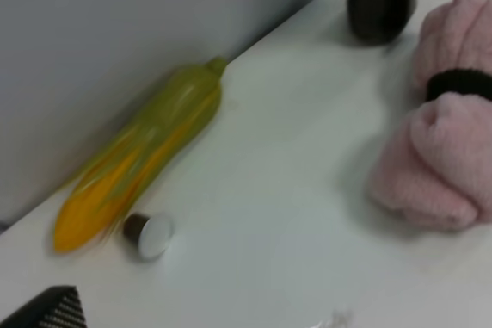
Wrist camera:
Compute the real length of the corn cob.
0.229 metres
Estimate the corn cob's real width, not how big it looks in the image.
0.046 metres
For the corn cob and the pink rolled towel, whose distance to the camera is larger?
the corn cob
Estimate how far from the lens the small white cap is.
0.412 metres
